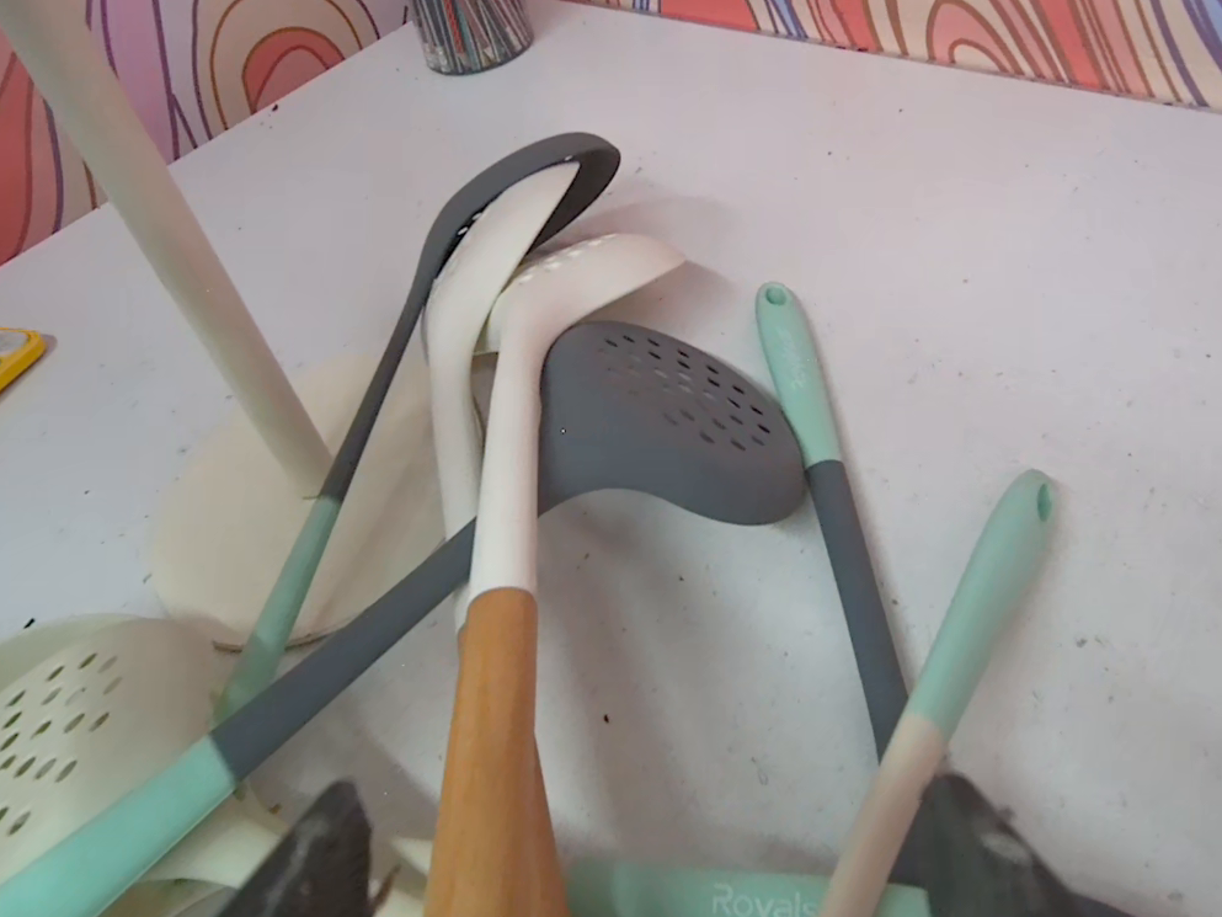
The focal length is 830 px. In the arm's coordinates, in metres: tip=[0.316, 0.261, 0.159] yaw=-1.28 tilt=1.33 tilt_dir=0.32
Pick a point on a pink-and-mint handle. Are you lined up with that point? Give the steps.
Pink-and-mint handle: at (902, 741)
Where the gripper would land if lowered vertically: below the picture
Gap right in the picture ≈ 0.053 m
Gap up in the picture ≈ 0.069 m
Picture right, in the arm's axes = (cos(yaw), sin(yaw)) = (cos(-1.28), sin(-1.28)) = (0.287, -0.958)
Picture up, in the arm's axes = (-sin(yaw), cos(yaw)) = (0.958, 0.287)
Move = gap right · picture right + gap up · picture up = 0.053 · (0.287, -0.958) + 0.069 · (0.958, 0.287) = (0.081, -0.031) m
Goal = tip + move = (0.316, 0.261) + (0.081, -0.031) = (0.397, 0.230) m
Length of the move = √(0.081² + (-0.031)²) = 0.087 m
Lined up (within 0.02 m)? 0.087 ≥ 0.02, so no
